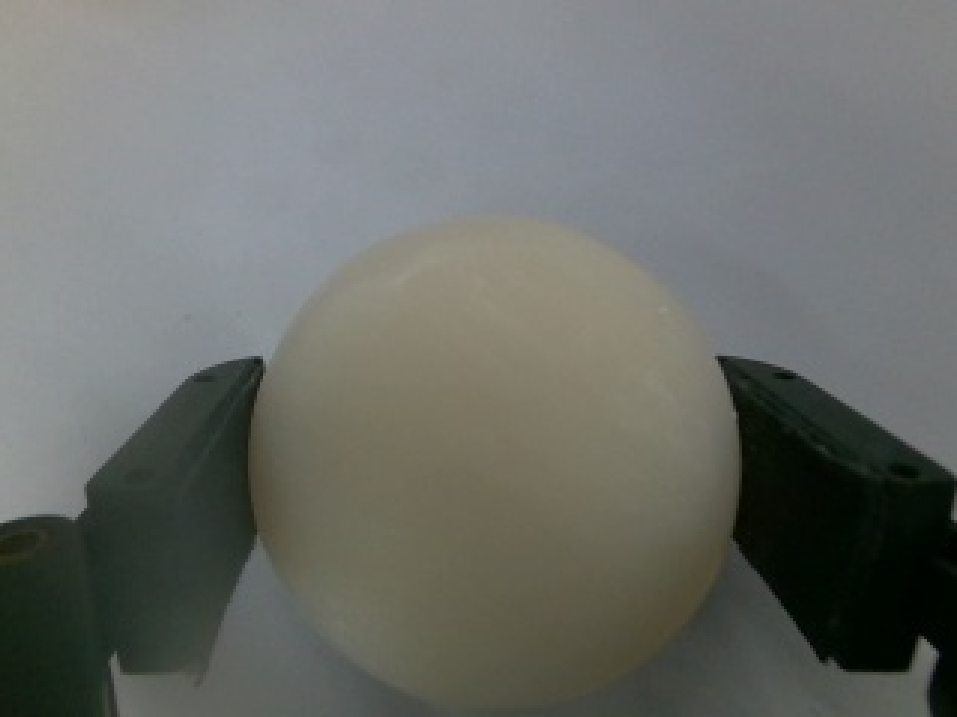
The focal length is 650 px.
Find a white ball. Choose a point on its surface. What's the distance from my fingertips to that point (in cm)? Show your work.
Where the fingertips would meet: at (481, 395), depth ≈ 11.2 cm
White ball: at (494, 440), depth ≈ 7.0 cm
Ahead = object depth − fingertip depth = 7.0 − 11.2 = -4.2 cm
Right of the fingertips ≈ -0.2 cm
Down from the fingertips ≈ 0.2 cm
Distance = √(ahead² + right² + down²) = √((-4.2)² + (-0.2)² + 0.2²) = 4.2 cm
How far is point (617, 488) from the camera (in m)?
0.070
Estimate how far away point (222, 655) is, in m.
0.122
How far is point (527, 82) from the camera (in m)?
0.123
